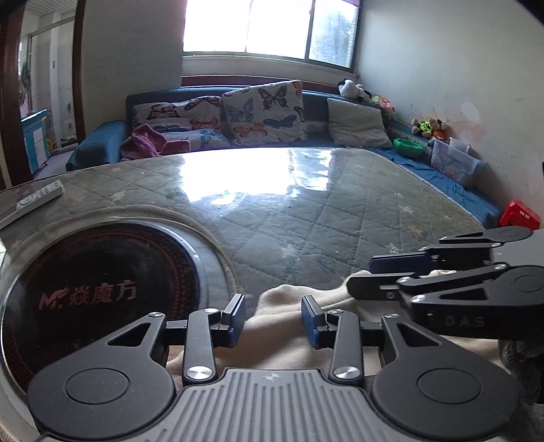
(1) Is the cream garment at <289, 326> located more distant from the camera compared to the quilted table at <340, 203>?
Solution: no
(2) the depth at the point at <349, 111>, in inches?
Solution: Maybe 73.6 in.
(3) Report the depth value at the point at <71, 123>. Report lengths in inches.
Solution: Roughly 101.6 in.
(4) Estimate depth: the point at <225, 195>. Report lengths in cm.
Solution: It's about 33.8 cm away.
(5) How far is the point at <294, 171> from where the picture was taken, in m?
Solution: Estimated at 0.429 m.
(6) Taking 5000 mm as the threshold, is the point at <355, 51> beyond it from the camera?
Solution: no
